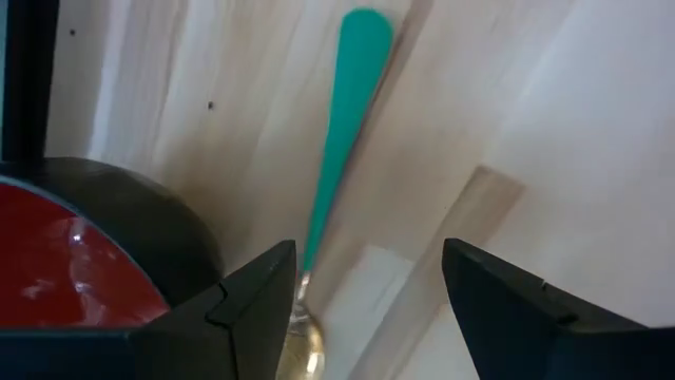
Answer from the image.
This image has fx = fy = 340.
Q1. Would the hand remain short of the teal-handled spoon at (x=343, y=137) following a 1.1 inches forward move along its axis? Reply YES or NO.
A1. YES

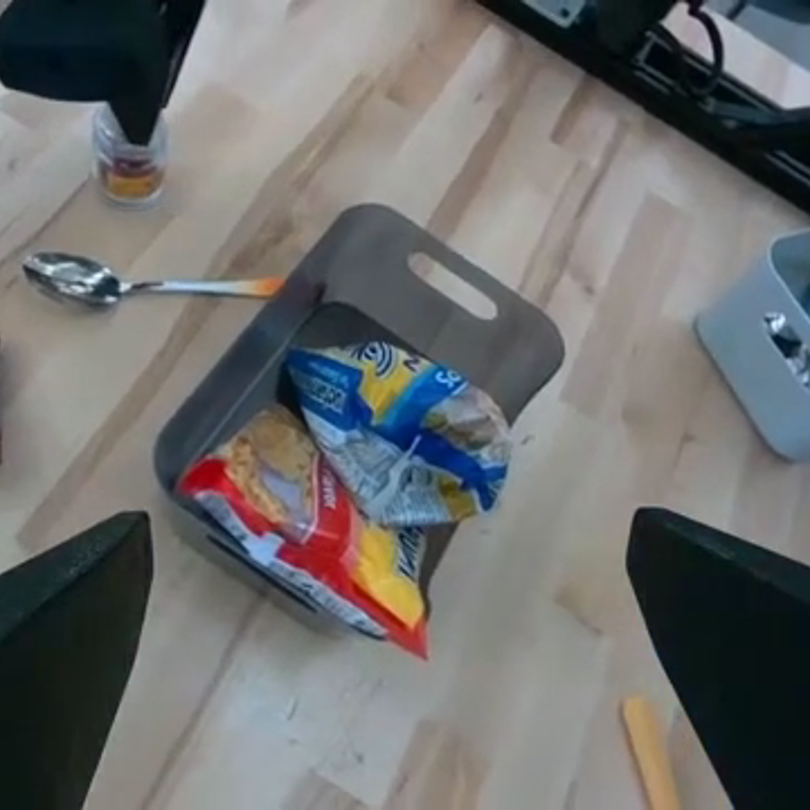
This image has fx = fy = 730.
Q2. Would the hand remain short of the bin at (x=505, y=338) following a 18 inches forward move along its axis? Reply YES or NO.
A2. NO

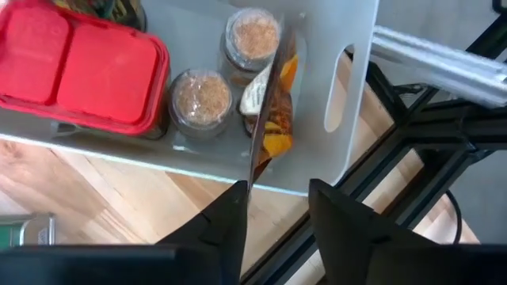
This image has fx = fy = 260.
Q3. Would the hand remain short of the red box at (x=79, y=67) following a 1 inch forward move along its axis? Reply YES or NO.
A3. NO

